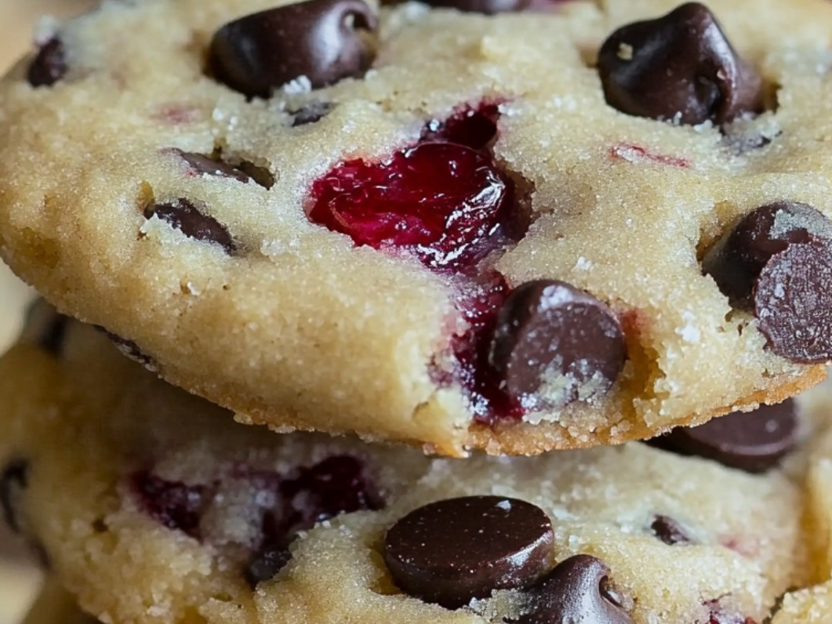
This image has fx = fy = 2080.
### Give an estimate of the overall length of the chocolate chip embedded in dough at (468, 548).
That's around 0.011 m.

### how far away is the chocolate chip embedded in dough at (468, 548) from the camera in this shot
I'd estimate 0.135 m.

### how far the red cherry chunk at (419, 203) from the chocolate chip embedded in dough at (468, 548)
Around 0.023 m.

